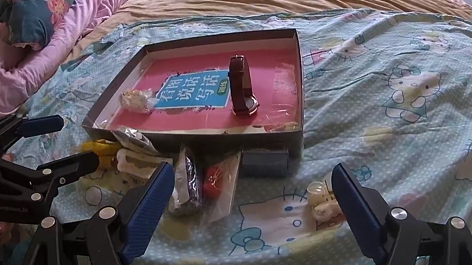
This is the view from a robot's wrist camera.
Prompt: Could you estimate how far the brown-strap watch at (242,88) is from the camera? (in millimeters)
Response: I'd say 256 mm.

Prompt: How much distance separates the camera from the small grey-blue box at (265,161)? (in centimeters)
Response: Approximately 21.3 cm.

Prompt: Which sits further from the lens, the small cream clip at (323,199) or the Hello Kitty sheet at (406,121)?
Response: That's the Hello Kitty sheet.

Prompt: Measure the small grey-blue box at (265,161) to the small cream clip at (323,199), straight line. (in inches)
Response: That's roughly 2.6 in.

